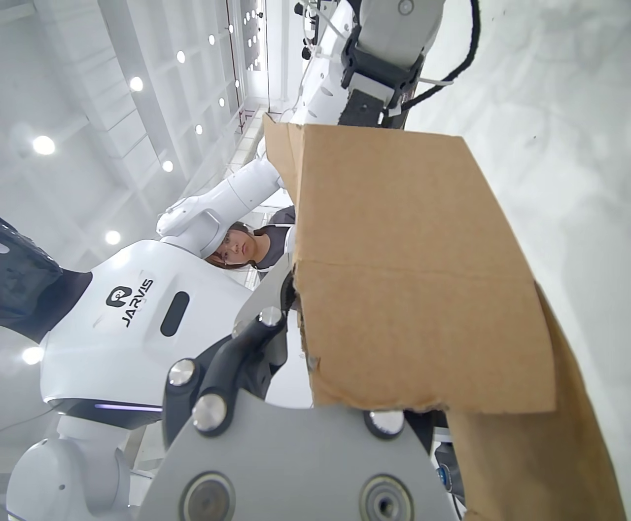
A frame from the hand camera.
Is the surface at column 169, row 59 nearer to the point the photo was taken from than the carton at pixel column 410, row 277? No
